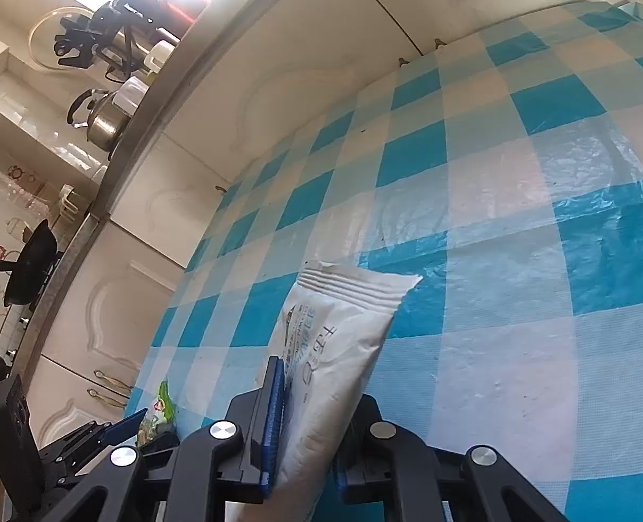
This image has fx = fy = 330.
Give the depth of the point at (445, 264) relative to the camera. 14.8 centimeters
Depth-wise, the point at (263, 479) or the point at (240, 198): which comes first? The point at (263, 479)
Tell which is farther away: the point at (84, 330) or the point at (138, 145). The point at (84, 330)
Can you estimate how far the point at (263, 479) is from the point at (445, 264)? 12.2 centimeters
